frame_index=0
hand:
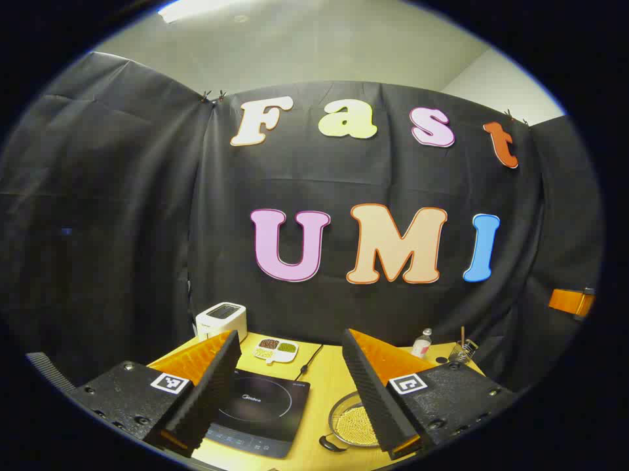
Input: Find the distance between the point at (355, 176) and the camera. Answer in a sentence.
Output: It's about 26.7 inches away.
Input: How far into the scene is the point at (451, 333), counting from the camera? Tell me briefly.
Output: Maybe 25.5 inches.
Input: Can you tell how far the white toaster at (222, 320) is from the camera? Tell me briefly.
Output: About 23.4 inches.
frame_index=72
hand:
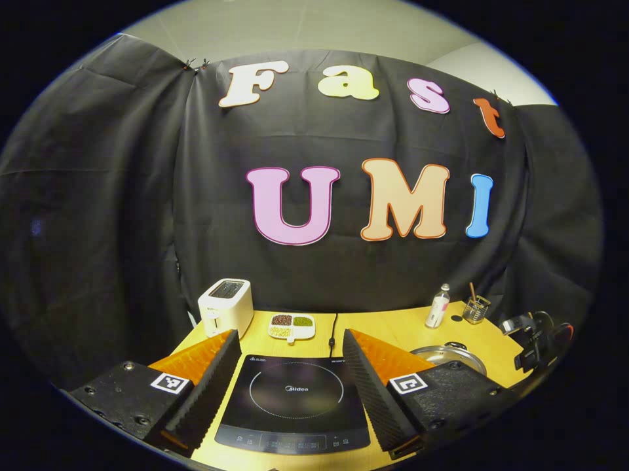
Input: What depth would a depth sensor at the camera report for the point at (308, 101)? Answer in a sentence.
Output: Its depth is about 22.9 inches.
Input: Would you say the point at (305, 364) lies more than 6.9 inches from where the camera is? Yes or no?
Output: yes
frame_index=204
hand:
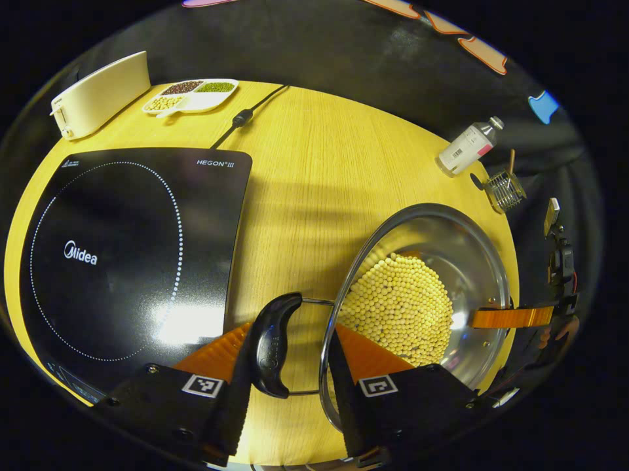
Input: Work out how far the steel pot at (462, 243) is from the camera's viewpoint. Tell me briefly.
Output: Roughly 7.4 inches.
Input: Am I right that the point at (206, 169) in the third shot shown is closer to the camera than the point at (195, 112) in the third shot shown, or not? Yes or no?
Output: yes
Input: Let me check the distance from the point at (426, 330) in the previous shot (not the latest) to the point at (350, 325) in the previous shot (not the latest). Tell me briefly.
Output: 11.4 inches
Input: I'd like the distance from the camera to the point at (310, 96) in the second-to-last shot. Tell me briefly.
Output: Around 22.7 inches.
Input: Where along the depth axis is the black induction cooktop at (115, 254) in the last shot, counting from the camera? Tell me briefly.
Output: Roughly 4.0 inches from the viewpoint.
